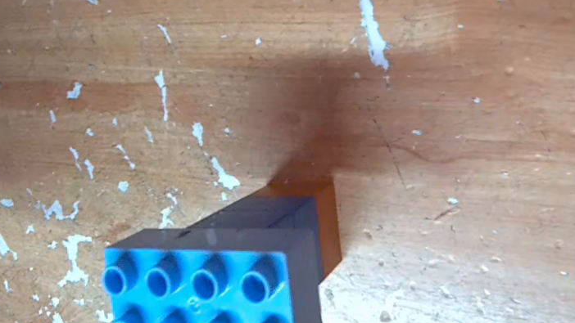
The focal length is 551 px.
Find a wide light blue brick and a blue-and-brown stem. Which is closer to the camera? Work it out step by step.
Wide light blue brick: at (205, 303), depth ≈ 16.0 cm
Blue-and-brown stem: at (326, 214), depth ≈ 21.7 cm
Comparison: 16.0 < 21.7
Answer: wide light blue brick
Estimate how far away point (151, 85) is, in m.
0.25
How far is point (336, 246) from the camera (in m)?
0.22
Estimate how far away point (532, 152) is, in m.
0.20
